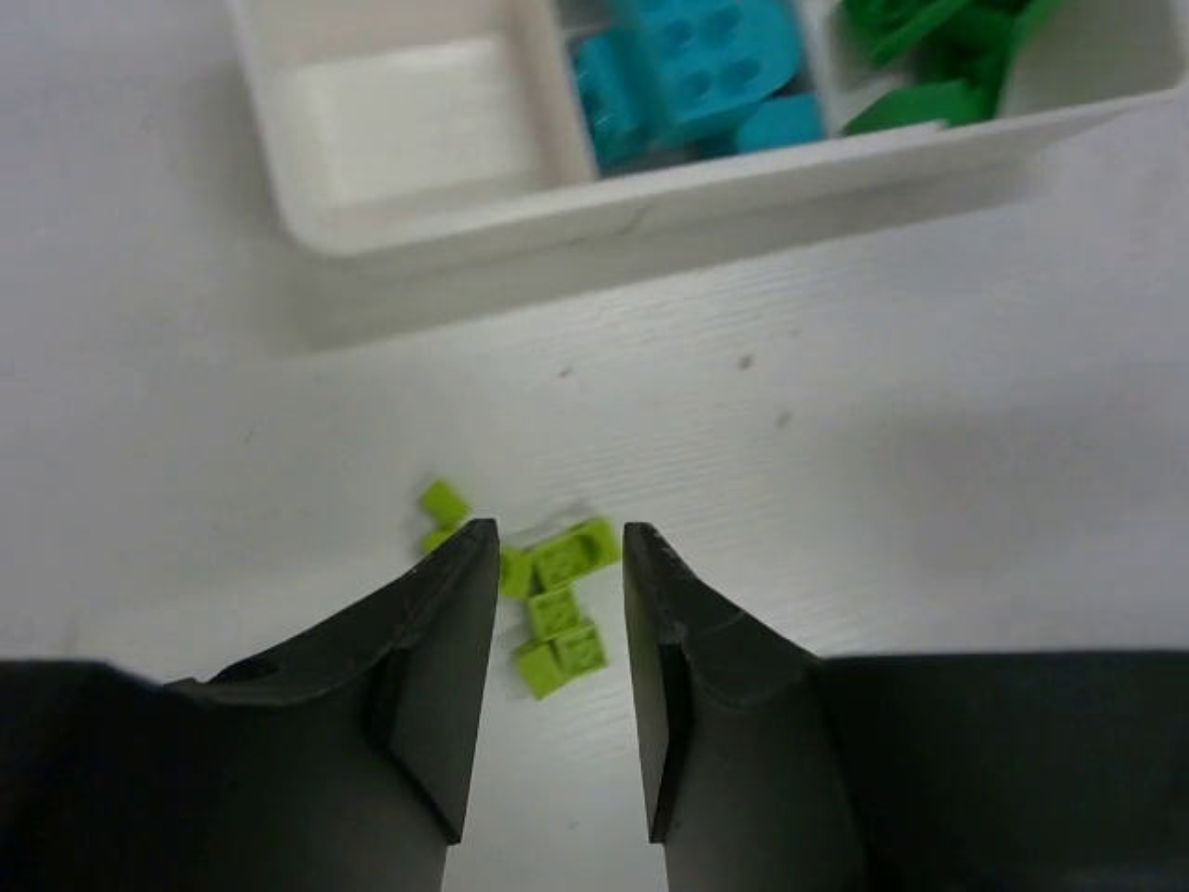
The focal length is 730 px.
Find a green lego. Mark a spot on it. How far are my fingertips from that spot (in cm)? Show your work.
Where the fingertips would meet: pixel (569, 535), depth ≈ 14.9 cm
Green lego: pixel (554, 612), depth ≈ 25.1 cm
Forward = object depth − fingertip depth = 25.1 − 14.9 = 10.2 cm
Right of the fingertips ≈ -0.9 cm
Down from the fingertips ≈ 3.7 cm
Distance = √(forward² + right² + down²) = √(10.2² + (-0.9)² + 3.7²) = 10.9 cm
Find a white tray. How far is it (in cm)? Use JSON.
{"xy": [422, 129], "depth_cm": 25.2}
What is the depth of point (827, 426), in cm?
28.5
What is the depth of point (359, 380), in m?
0.249
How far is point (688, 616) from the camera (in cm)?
9.4
